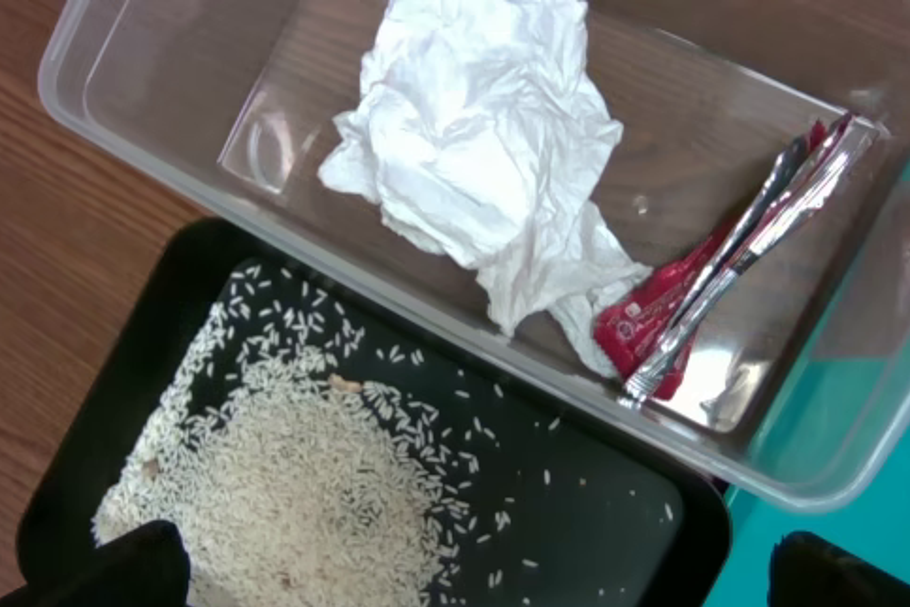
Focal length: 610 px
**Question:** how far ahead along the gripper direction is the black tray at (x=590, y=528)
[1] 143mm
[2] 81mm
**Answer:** [1]

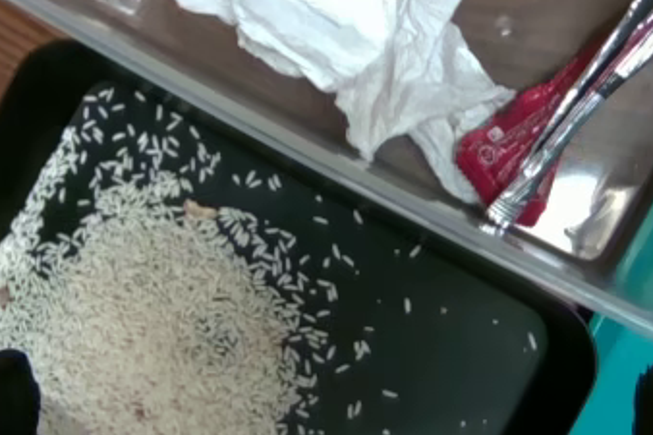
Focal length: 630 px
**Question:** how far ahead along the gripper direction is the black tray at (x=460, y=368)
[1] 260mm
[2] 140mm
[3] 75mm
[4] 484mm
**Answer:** [2]

